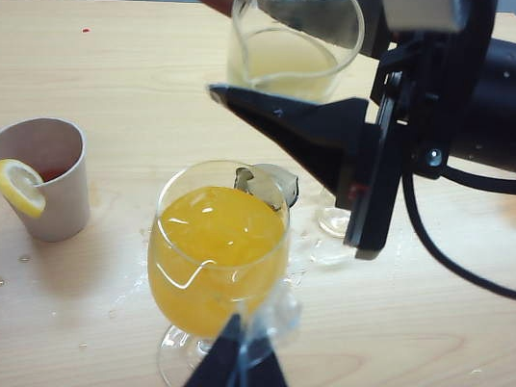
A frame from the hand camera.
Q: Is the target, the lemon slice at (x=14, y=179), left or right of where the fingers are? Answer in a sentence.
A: That's left.
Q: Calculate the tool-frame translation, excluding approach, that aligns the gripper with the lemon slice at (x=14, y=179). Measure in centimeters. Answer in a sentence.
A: The gripper should go 18.4 centimetres left and 8.4 centimetres down.
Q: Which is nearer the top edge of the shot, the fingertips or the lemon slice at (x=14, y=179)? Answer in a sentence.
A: The lemon slice at (x=14, y=179) is closer to the top edge than the fingertips.
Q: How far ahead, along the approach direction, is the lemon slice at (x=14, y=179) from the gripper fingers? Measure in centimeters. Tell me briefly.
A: 19.6 centimetres along the approach axis.
